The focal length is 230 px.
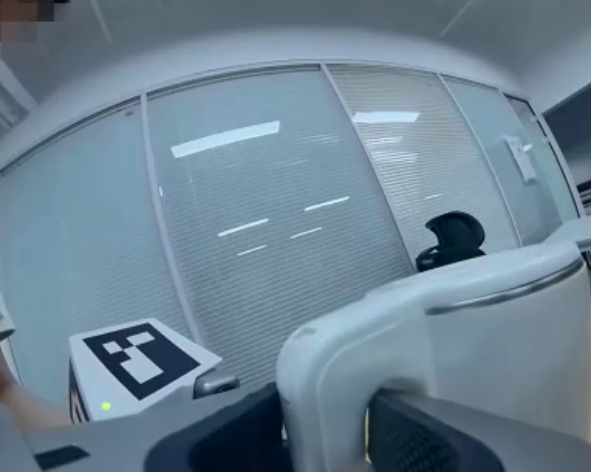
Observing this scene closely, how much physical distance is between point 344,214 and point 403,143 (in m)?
0.637

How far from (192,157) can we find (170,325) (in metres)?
0.754

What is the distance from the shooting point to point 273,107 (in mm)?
1221

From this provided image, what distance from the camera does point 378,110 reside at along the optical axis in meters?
1.326

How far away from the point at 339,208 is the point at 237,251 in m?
0.506

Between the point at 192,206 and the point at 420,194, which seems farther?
the point at 420,194

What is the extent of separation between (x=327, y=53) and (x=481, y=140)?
1318 millimetres

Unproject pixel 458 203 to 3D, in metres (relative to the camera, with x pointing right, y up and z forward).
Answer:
(0.985, 0.229, 1.230)

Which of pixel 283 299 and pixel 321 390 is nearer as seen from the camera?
pixel 321 390

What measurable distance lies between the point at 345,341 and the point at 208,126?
4.266 ft

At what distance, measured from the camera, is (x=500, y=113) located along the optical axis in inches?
64.91

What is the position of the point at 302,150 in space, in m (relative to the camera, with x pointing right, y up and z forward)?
(0.028, 0.428, 1.165)

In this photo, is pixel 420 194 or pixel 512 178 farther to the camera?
pixel 512 178

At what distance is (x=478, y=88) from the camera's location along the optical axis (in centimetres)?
167.9

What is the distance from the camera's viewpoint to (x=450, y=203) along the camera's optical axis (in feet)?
3.999

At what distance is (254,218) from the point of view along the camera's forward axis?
1.035 m

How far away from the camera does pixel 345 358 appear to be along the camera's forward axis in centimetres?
7.8

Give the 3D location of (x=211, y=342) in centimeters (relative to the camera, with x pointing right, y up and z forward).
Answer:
(-34.9, -41.6, 86.7)

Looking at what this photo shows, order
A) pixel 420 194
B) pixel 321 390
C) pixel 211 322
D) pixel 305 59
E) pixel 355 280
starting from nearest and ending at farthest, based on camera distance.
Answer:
pixel 321 390 < pixel 211 322 < pixel 355 280 < pixel 420 194 < pixel 305 59

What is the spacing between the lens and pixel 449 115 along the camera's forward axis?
1454 mm

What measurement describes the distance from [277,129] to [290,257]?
669 millimetres

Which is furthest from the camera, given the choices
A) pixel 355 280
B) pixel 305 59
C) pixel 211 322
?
pixel 305 59

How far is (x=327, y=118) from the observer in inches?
49.14
